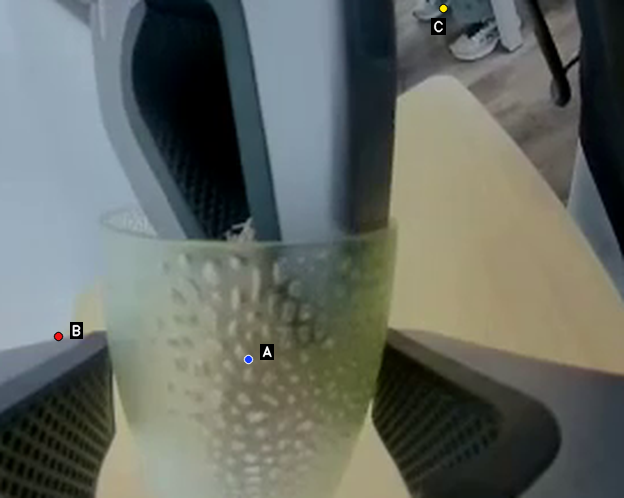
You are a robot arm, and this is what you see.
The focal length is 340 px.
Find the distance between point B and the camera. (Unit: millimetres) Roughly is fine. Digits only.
453
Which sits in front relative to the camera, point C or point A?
point A
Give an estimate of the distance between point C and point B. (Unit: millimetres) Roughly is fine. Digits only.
1665
